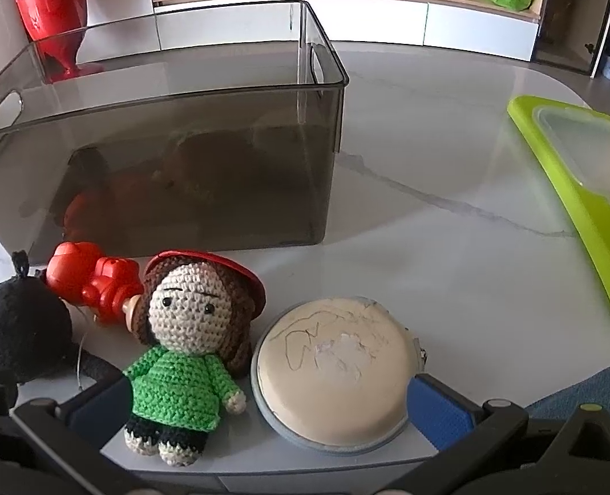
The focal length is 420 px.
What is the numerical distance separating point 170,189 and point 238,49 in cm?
19.5

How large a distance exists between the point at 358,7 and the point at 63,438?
1.779 m

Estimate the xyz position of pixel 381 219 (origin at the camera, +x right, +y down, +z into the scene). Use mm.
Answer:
(65, -24, 359)

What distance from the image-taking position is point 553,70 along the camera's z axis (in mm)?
1676

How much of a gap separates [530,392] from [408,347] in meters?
0.105

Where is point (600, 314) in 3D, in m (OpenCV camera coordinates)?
(0.254, 0.051, 0.297)

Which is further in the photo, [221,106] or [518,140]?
[518,140]

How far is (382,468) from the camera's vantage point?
221mm

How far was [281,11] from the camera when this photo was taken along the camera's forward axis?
1.211 ft

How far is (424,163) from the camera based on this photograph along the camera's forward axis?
41.7 centimetres

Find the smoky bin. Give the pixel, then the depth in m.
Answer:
[153, 104], 0.222 m

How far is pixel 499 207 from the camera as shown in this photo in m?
0.378

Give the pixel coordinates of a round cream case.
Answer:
(334, 372)

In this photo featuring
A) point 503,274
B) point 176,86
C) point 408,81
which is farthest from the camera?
point 408,81

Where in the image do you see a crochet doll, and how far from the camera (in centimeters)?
(191, 344), 22.9 centimeters

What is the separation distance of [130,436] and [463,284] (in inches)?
10.20

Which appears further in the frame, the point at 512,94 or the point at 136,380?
the point at 512,94

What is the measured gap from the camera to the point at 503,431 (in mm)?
75

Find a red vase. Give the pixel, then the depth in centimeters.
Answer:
(50, 7), 108.6 centimeters

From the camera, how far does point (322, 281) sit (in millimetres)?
313

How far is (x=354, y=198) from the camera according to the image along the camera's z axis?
0.377 metres
